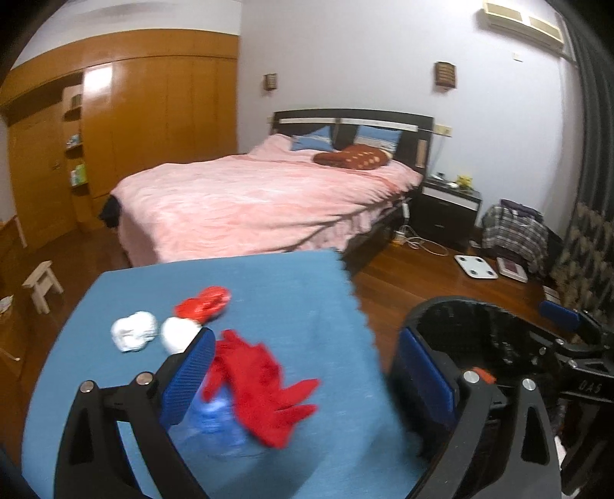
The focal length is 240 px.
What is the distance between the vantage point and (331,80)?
77.43 inches

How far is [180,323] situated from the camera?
0.914 ft

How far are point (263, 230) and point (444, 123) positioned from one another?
6.284ft

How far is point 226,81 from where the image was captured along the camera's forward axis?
2.559m

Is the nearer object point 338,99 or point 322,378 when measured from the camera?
point 322,378

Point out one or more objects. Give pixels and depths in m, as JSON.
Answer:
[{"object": "blue felt-like tabletop", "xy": [268, 291], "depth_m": 0.410}, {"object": "shiny red plastic wrapper", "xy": [203, 301], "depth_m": 0.322}]

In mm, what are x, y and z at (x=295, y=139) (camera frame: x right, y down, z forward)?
(-118, -1256, 2201)

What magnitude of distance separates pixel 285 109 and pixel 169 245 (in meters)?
2.671

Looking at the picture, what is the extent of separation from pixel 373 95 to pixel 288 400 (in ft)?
8.051

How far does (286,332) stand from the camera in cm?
33.0

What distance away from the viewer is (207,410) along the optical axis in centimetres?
19.2

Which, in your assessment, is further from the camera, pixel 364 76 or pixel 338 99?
pixel 338 99

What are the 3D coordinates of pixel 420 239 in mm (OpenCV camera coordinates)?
(918, -181, 1756)

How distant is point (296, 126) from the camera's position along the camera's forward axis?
2415mm

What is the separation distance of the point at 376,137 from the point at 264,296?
1964 millimetres

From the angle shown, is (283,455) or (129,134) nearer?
(283,455)

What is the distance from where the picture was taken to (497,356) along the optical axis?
332 mm

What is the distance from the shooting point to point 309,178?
1125 millimetres
